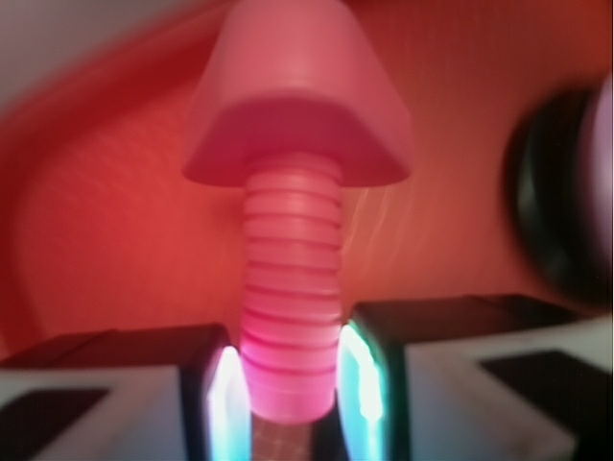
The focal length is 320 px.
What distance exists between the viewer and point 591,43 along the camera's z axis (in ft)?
0.399

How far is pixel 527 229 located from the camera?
10.5 centimetres

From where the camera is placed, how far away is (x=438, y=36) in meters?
0.120

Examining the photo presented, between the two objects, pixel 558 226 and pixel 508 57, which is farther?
pixel 508 57

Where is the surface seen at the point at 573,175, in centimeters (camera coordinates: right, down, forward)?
(8.0, -1.7, 8.3)

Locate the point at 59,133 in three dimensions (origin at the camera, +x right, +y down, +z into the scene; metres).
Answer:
(-0.087, -0.038, 0.113)

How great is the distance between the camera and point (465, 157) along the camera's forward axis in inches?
4.53

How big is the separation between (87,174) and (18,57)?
65 mm

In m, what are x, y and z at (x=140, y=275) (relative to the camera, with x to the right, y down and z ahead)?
(-0.053, 0.014, 0.110)

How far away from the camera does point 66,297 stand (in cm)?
10.8

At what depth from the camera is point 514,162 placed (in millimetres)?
114

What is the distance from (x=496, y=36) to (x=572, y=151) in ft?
0.224

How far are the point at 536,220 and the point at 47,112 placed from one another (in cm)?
18.1

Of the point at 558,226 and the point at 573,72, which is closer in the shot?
the point at 558,226

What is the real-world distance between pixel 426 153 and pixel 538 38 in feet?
0.253

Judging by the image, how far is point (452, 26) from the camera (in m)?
0.120

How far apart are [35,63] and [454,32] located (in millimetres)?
170

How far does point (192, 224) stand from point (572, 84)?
0.164 metres

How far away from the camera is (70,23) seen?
0.118m

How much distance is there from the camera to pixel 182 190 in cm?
11.2
